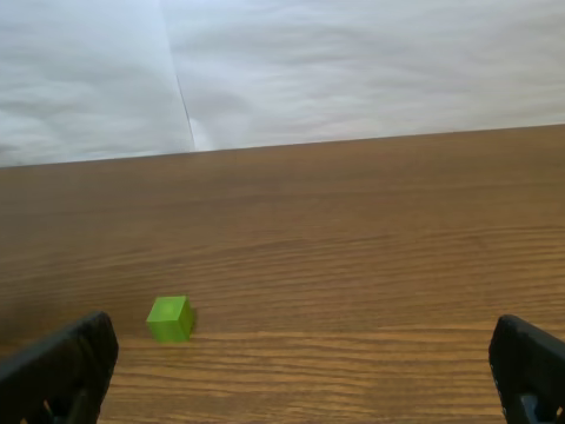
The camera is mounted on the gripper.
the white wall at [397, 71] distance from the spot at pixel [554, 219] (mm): 303
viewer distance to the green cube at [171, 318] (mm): 309
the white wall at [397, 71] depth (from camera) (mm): 563
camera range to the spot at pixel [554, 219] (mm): 387
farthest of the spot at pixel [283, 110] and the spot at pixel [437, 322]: spot at pixel [283, 110]
